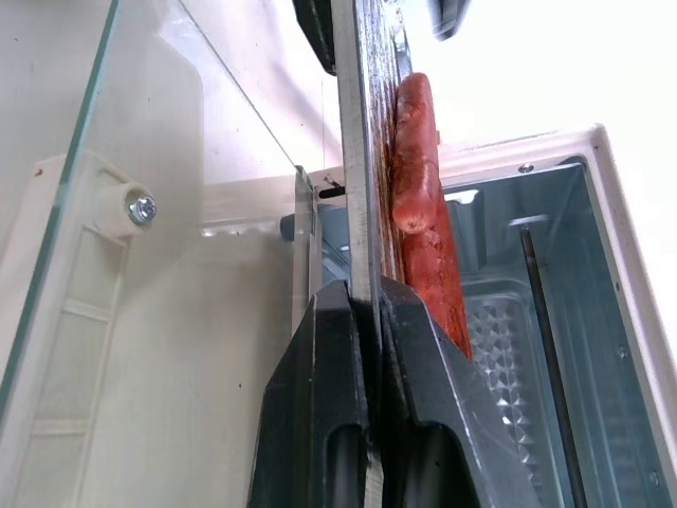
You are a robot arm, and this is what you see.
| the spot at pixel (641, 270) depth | 19.7 centimetres |
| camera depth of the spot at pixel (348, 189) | 7.5 centimetres |
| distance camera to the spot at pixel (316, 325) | 7.1 centimetres |
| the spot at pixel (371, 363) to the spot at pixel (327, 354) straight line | 1.1 centimetres |
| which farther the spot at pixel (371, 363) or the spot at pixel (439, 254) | the spot at pixel (439, 254) |
